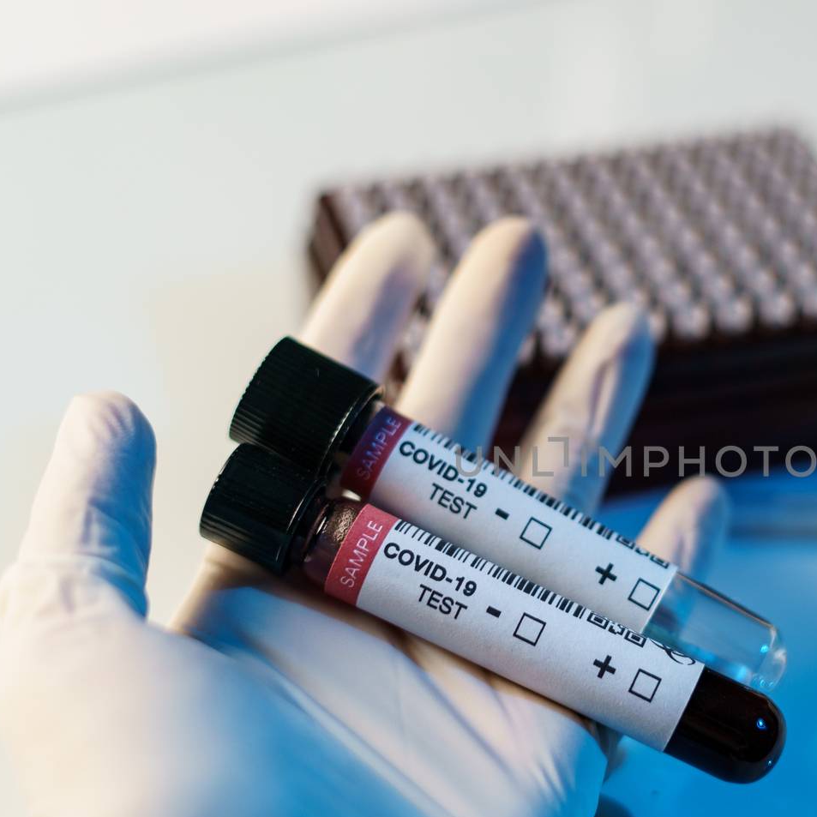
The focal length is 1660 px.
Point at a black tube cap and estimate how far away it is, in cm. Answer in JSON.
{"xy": [300, 405], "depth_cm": 27.1}
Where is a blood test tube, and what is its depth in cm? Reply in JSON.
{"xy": [492, 617], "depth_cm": 26.6}
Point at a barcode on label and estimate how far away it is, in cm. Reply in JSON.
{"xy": [532, 491], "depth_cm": 28.1}
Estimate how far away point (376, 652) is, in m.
0.276
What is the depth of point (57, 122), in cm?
44.2
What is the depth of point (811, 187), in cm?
38.6
